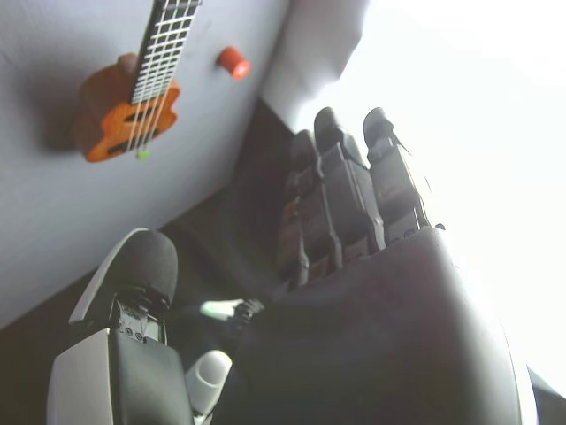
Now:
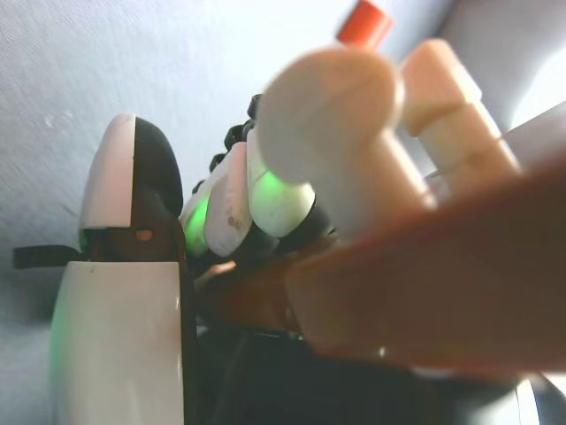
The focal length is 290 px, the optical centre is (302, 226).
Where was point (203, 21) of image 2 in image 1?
out of view
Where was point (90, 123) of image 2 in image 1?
out of view
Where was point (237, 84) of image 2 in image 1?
out of view
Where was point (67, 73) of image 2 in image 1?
out of view
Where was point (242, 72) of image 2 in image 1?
out of view
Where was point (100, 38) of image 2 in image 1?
out of view
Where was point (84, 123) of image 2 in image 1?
out of view
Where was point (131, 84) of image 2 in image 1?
out of view
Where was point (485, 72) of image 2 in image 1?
out of view
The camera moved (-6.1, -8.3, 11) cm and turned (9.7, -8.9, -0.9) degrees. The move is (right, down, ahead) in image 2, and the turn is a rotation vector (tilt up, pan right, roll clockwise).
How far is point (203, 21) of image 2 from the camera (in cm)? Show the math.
Same point in image 1: out of view, so can't triangulate
Estimated depth ~ 13.2 cm
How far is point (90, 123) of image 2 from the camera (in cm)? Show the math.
Same point in image 1: out of view, so can't triangulate
Estimated depth ~ 13.2 cm
